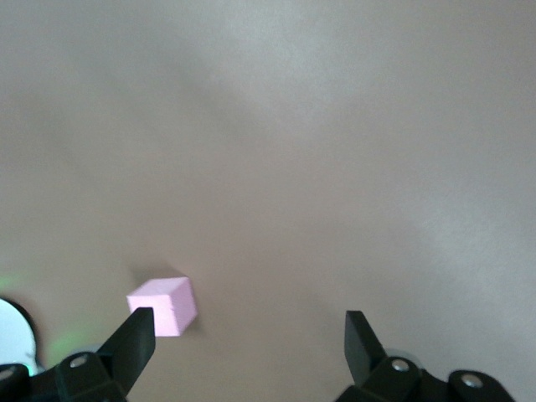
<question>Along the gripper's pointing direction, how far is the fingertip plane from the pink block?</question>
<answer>about 253 mm</answer>
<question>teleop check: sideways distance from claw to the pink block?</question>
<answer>121 mm left</answer>
